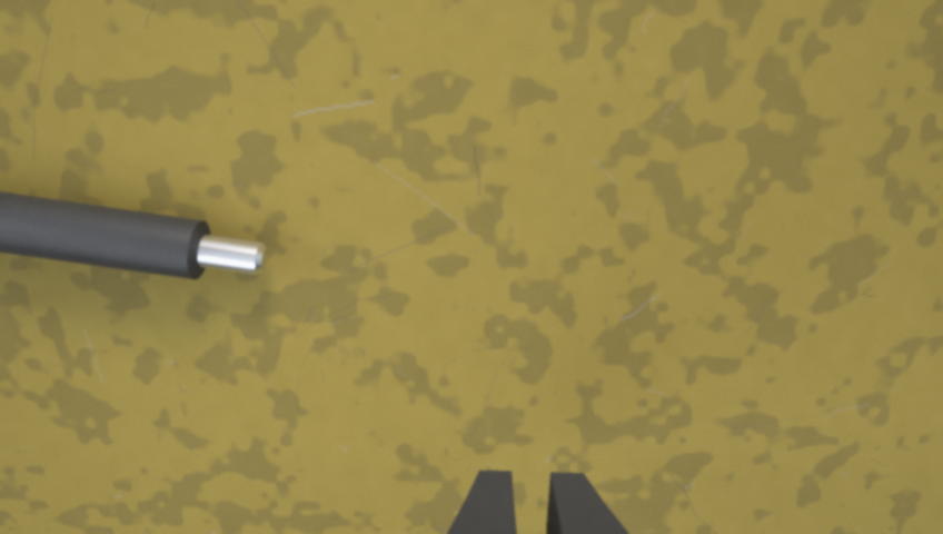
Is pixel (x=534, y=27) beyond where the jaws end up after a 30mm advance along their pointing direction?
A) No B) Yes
A)
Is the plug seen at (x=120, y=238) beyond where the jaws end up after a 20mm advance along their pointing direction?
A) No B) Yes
A)
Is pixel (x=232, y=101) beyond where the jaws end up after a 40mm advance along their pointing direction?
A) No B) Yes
A)
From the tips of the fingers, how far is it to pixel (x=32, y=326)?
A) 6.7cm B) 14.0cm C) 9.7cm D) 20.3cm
C)
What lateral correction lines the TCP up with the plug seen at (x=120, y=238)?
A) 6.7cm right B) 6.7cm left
B)
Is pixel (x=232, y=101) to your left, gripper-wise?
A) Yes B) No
A)
